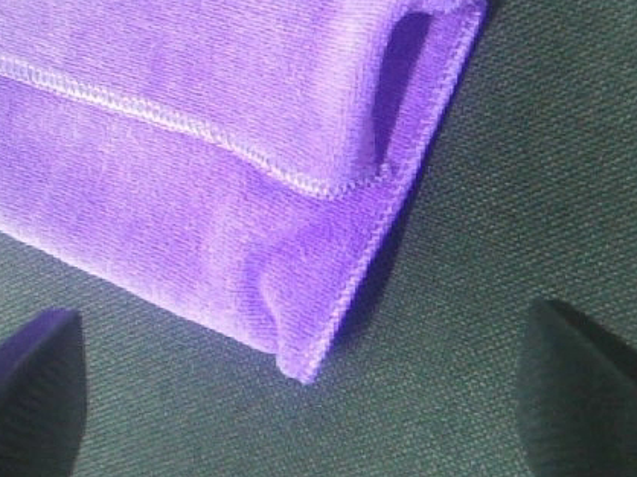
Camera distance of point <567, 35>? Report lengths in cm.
The image puts point <567, 35> at a depth of 18.8 cm.
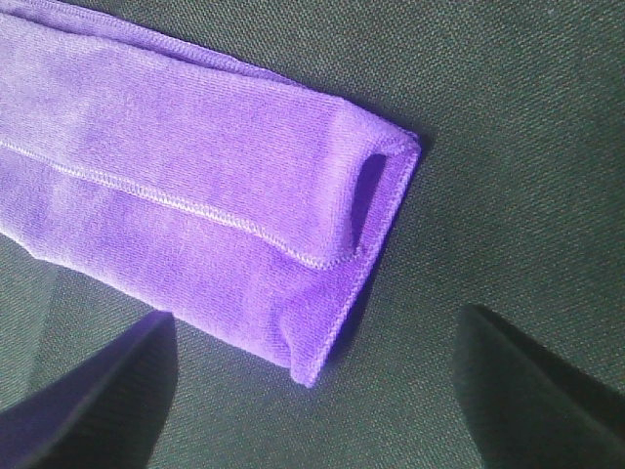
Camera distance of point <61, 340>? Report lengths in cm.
The image puts point <61, 340> at a depth of 25.4 cm.
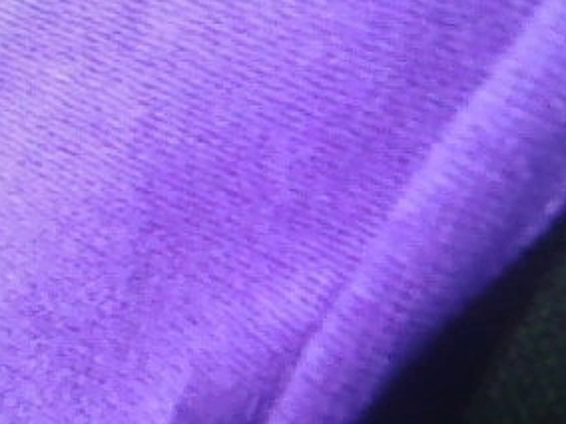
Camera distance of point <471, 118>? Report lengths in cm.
The image puts point <471, 118> at a depth of 10.4 cm.
